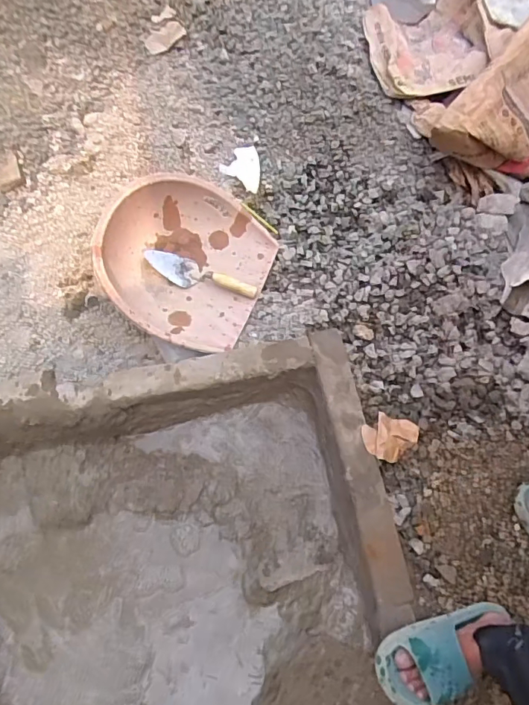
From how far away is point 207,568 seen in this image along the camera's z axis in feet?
3.423

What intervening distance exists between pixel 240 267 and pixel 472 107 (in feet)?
2.204

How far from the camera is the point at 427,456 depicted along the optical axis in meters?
1.095

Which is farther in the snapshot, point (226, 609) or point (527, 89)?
point (527, 89)

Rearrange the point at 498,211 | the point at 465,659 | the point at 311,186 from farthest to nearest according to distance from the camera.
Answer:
the point at 311,186, the point at 498,211, the point at 465,659

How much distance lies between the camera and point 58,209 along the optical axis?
1348 millimetres

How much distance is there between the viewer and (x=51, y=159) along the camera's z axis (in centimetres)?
142.8

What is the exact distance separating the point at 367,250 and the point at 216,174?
0.533 m

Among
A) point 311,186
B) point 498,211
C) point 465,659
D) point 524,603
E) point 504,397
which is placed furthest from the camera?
point 311,186

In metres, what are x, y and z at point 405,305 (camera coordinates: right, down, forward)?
(0.362, -0.120, 1.208)

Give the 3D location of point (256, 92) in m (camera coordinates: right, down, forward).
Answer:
(-0.024, -0.809, 1.467)

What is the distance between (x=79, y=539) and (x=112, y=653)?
243 millimetres

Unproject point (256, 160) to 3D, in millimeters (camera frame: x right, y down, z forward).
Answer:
(-24, -585, 1434)

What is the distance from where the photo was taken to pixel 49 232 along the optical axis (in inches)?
51.83

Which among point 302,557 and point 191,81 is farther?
point 191,81

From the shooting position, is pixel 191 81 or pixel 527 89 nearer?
pixel 527 89

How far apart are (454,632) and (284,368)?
62.2 centimetres

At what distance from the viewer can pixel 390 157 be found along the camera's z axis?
1.307m

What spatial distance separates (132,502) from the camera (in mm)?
1084

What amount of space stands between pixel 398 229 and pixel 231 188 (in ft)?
1.674

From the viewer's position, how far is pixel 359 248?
4.223 feet

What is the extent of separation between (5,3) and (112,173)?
0.855 metres

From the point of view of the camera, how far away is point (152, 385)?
43.48 inches
